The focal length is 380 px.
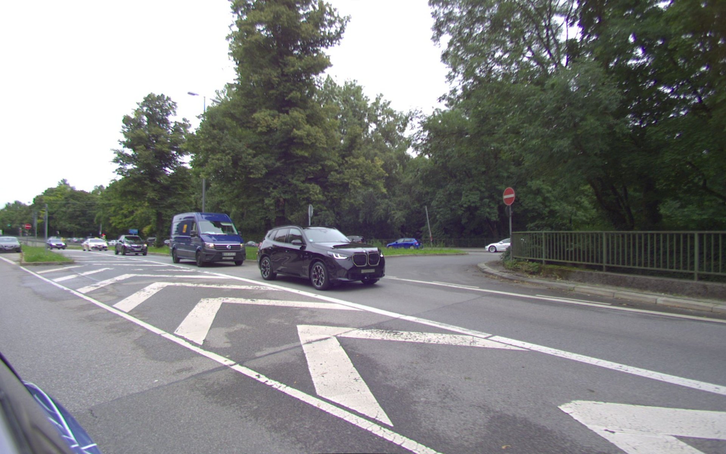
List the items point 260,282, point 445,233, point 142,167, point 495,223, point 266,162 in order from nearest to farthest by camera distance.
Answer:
1. point 260,282
2. point 266,162
3. point 142,167
4. point 495,223
5. point 445,233

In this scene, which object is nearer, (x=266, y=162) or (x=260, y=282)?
(x=260, y=282)

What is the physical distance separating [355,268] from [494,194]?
35.8 metres

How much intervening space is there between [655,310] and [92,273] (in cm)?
1807

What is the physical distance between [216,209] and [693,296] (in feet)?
235

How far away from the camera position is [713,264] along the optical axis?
485 inches

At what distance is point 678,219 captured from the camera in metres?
17.6

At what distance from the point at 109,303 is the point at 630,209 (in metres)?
20.4

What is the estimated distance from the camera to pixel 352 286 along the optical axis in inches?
403

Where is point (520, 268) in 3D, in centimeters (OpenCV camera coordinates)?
(499, 126, 1156)

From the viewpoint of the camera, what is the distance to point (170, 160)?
4025 centimetres

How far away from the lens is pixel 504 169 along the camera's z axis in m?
41.1

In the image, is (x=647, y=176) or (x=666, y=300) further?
(x=647, y=176)

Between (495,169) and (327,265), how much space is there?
4212 cm

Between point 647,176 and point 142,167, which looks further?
point 142,167

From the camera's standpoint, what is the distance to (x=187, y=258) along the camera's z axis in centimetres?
1802

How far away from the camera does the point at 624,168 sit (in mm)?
15063

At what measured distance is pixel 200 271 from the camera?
624 inches

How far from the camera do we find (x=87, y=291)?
1000cm

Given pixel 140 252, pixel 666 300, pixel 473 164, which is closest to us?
pixel 666 300

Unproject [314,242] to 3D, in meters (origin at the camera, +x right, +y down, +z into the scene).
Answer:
(-1.35, 0.51, 11.99)

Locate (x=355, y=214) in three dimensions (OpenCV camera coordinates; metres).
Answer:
(-0.25, -1.68, 58.91)

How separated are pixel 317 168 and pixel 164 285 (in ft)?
43.6
